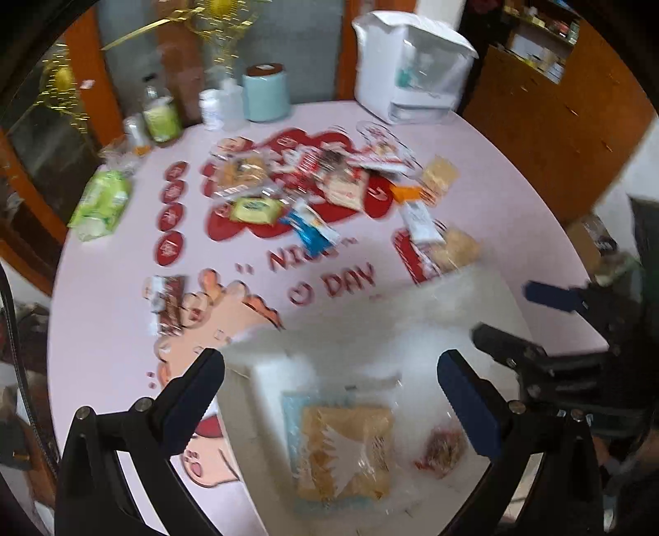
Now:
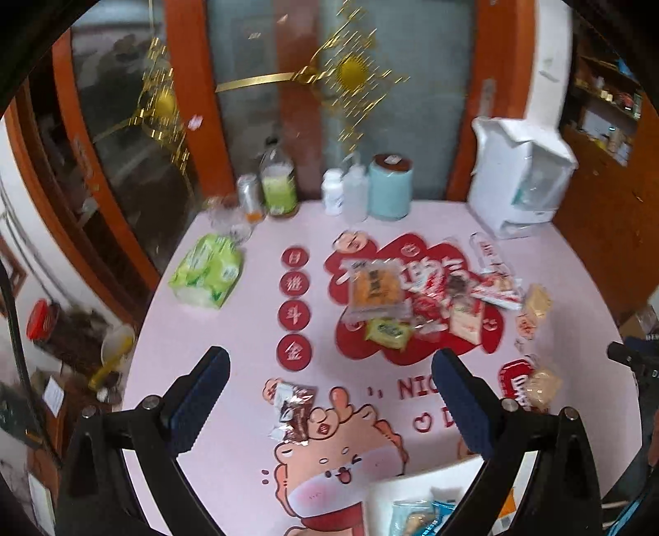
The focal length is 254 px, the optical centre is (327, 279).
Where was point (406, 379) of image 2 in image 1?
[276, 251]
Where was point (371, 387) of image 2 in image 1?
[239, 263]
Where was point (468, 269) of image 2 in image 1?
[350, 147]
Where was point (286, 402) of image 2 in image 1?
[158, 293]
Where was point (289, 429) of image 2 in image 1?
[163, 321]
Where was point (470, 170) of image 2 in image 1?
[354, 67]
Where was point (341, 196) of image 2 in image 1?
[218, 109]
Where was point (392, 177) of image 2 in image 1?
[266, 82]
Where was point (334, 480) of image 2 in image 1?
hidden
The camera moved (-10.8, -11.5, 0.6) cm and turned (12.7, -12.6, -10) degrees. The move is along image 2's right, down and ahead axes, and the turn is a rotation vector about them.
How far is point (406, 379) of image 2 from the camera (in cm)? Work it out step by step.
In image 1: (276, 251)
Lens distortion: too large to triangulate
Depth ≈ 34.1 cm
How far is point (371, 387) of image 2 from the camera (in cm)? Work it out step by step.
In image 1: (239, 263)
Lens distortion: too large to triangulate
Depth ≈ 33.7 cm
